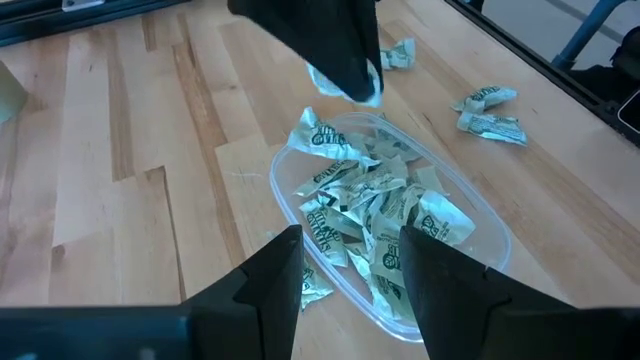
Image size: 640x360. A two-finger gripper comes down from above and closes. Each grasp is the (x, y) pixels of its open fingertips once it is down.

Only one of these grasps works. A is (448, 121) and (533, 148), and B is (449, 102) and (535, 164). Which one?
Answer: A

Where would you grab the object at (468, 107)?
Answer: [[448, 117], [528, 131]]

